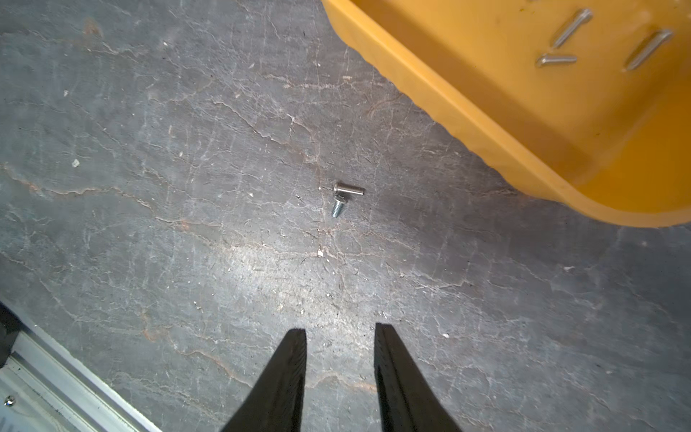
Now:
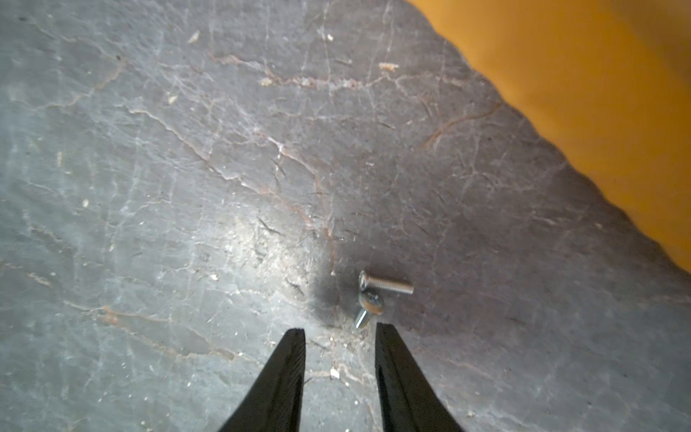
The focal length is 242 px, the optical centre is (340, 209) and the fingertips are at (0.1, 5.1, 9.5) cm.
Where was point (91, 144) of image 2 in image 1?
[189, 121]
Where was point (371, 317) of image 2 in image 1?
[341, 211]
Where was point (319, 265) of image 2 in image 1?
[312, 183]
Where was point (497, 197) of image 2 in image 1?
[404, 140]
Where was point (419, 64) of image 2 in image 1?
[361, 76]
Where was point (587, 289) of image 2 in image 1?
[456, 189]
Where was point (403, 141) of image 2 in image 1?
[356, 113]
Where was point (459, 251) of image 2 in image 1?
[387, 171]
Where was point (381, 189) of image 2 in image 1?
[345, 139]
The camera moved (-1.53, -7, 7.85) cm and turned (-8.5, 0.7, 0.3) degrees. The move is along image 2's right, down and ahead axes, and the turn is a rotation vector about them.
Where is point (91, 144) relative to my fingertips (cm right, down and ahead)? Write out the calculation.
In image 1: (189, 121)
Lens distortion: small
With the camera's turn undone = (189, 121) rotated by (8.5, -0.7, -0.3) degrees = (174, 78)
Shift in x = 174 - 91 = 83 px
Pixels from centre = 174 - 340 = -166 px
Depth = (focal length * move right - pixels from centre * move ahead) / shift = (242 * (-1.53) - (-166) * 7.85) / 83 = (-370.26 - (-1303.1)) / 83 = 932.84 / 83 = 11.2 cm
Right of the camera ~ -11.6 cm
Down from the camera ~ -2.8 cm
Offset = (right, down, depth) - fingertips = (-11.6, -2.8, 11.2) - (0.1, 5.1, 9.5) = (-11.7, -7.9, 1.7) cm
Between the fingers? no
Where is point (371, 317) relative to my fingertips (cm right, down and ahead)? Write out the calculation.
In image 1: (341, 211)
Lens distortion: small
With the camera's turn undone = (341, 211) rotated by (8.5, -0.7, -0.3) degrees = (338, 175)
Shift in y = 175 - 317 = -142 px
Pixels from centre = 175 - 209 = -34 px
Depth = (focal length * move down - pixels from centre * move ahead) / shift = (242 * (-7) - (-34) * 7.85) / (-142) = (-1694 - (-266.9)) / (-142) = -1427.1 / (-142) = 10.0 cm
Right of the camera ~ 1.3 cm
Down from the camera ~ 4.2 cm
Offset = (right, down, depth) - fingertips = (1.3, 4.2, 10.0) - (0.1, 5.1, 9.5) = (1.2, -0.9, 0.5) cm
Between the fingers? maybe
